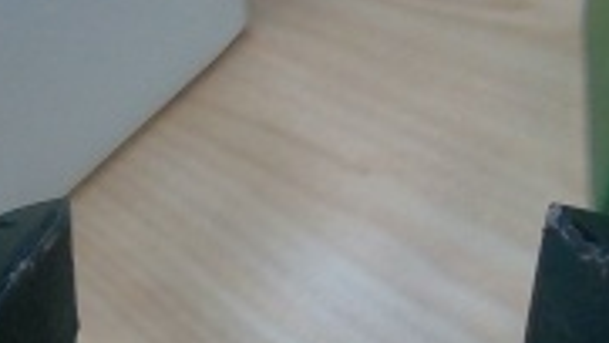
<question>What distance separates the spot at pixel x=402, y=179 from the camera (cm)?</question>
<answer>22.6</answer>
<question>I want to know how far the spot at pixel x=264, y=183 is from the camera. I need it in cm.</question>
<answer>23.0</answer>
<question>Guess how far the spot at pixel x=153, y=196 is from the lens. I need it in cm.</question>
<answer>23.0</answer>
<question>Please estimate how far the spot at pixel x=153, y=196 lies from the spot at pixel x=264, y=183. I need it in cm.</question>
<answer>3.6</answer>
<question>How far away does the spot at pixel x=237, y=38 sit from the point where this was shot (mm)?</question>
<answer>277</answer>
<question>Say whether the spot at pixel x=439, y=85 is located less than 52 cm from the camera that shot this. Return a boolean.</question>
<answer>true</answer>
